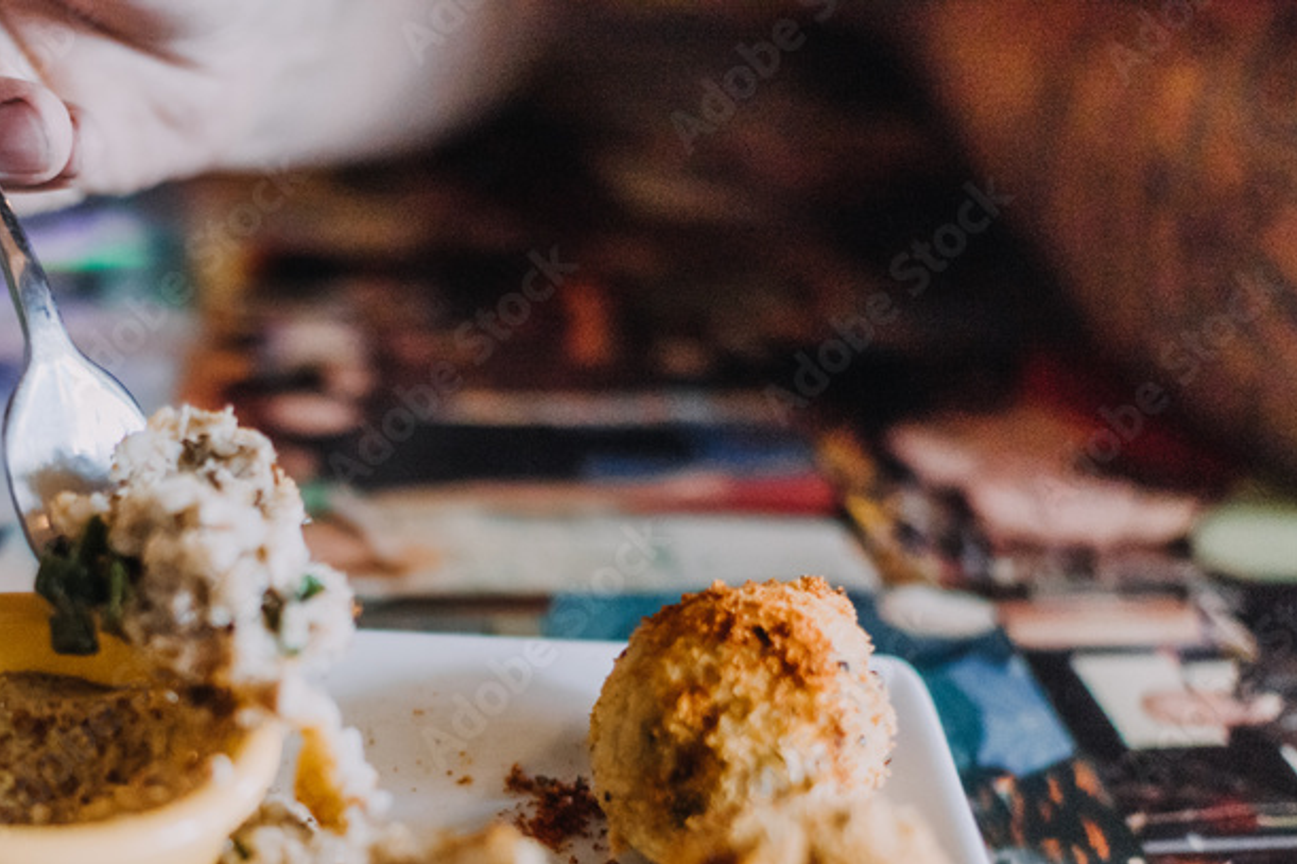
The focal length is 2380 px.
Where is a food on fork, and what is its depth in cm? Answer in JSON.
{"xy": [213, 586], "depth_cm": 33.5}
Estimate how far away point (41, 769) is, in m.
0.35
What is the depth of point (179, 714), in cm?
35.7
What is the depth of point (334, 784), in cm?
36.2
